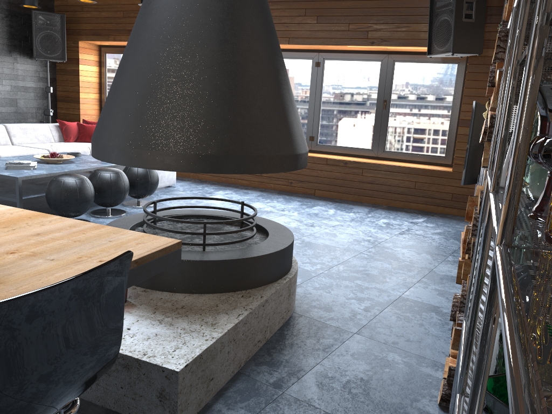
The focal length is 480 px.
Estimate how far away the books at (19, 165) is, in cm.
455.4
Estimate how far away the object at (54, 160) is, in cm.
502.5
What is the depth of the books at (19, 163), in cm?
451.0
